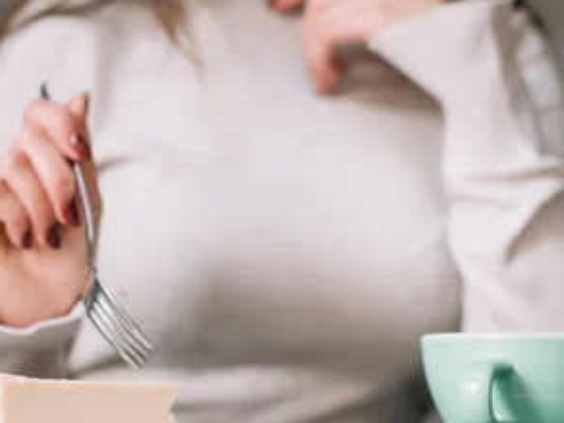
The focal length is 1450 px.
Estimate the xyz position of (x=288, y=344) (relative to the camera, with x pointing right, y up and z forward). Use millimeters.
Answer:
(6, -124, 1350)

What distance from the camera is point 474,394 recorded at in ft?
2.49

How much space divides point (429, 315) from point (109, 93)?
38 centimetres

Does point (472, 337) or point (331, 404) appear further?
point (331, 404)

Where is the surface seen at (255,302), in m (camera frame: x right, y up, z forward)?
(-0.02, -0.08, 1.35)

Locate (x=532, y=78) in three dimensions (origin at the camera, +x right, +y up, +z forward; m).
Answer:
(0.26, 0.14, 1.48)

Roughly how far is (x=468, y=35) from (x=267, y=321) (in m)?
0.33

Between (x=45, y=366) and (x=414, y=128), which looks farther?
(x=414, y=128)

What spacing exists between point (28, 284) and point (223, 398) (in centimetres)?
39

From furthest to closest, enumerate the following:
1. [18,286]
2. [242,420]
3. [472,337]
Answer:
1. [242,420]
2. [18,286]
3. [472,337]

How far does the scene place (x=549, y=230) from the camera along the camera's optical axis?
4.37ft

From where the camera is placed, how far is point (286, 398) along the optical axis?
1.34 metres

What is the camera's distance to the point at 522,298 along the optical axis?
1316 mm

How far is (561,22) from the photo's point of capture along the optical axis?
192cm

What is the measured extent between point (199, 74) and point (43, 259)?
49 centimetres

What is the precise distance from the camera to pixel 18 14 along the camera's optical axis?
4.95 feet

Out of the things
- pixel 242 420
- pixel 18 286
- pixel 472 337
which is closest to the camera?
pixel 472 337

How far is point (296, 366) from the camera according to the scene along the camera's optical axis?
53.4 inches

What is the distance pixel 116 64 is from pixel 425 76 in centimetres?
30

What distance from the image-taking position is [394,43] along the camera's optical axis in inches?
54.1

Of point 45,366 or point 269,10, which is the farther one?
point 269,10

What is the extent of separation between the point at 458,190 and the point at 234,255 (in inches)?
8.6

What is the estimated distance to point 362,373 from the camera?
1.38m
